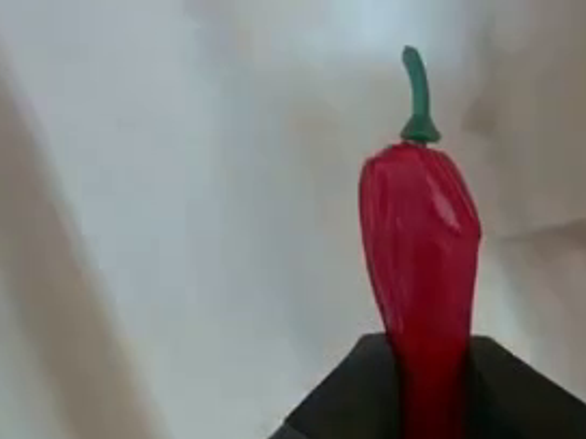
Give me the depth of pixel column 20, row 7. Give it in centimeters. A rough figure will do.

16

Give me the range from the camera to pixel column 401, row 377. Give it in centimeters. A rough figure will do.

10

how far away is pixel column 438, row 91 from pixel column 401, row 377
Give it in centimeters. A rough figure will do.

6

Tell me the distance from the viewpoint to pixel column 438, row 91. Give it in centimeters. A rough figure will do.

13

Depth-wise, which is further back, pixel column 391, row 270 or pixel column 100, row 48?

pixel column 100, row 48

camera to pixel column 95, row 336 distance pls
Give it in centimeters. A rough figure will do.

18

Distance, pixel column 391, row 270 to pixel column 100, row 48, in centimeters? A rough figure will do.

9

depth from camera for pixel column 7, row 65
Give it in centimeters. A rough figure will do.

16

